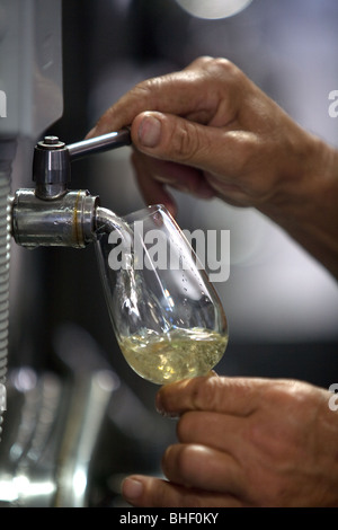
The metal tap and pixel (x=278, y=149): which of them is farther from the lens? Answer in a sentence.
Seen from the camera, of the metal tap and pixel (x=278, y=149) the further one is pixel (x=278, y=149).
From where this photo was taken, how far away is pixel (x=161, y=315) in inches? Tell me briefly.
Pixel (x=161, y=315) is at a depth of 26.0 inches.
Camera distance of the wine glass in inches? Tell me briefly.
The wine glass is at a depth of 26.2 inches.
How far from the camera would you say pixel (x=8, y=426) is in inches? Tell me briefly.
The camera depth at pixel (x=8, y=426) is 34.1 inches.
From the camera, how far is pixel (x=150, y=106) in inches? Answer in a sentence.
From where the picture was taken, pixel (x=150, y=106) is about 32.7 inches away.
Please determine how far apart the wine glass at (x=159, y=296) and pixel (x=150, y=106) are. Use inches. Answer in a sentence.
The vector from the wine glass at (x=159, y=296) to pixel (x=150, y=106) has a length of 8.1 inches.
